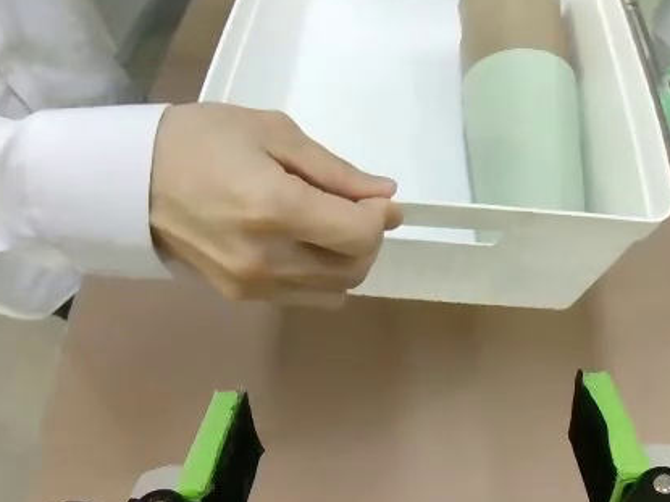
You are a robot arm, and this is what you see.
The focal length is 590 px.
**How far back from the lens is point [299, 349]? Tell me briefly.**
0.494 metres from the camera.

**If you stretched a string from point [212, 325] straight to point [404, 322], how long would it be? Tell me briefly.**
roughly 0.171 metres

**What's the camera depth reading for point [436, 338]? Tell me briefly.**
Looks like 0.482 metres.

